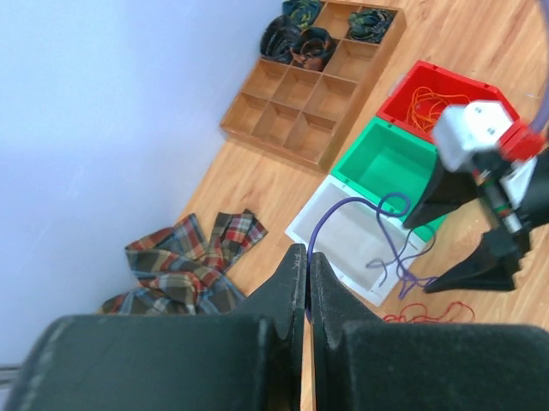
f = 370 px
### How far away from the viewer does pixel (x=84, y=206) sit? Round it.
Around 67cm.

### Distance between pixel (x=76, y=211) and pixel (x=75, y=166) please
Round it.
Around 8cm.

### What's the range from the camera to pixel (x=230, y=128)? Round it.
Around 82cm.

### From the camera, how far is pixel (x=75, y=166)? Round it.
Around 63cm.

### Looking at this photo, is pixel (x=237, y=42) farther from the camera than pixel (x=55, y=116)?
Yes.

